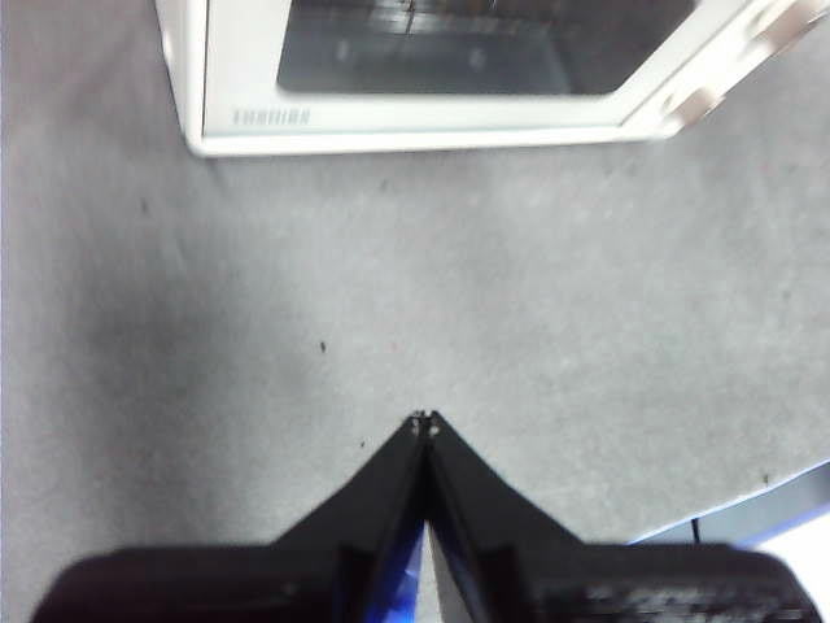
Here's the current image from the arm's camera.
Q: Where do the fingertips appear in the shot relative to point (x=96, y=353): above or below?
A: below
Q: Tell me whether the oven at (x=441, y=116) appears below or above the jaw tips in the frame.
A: above
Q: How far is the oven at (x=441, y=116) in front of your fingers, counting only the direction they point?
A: 26.8 cm
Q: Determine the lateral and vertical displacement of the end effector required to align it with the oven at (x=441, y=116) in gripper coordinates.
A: right 0.9 cm / up 5.7 cm
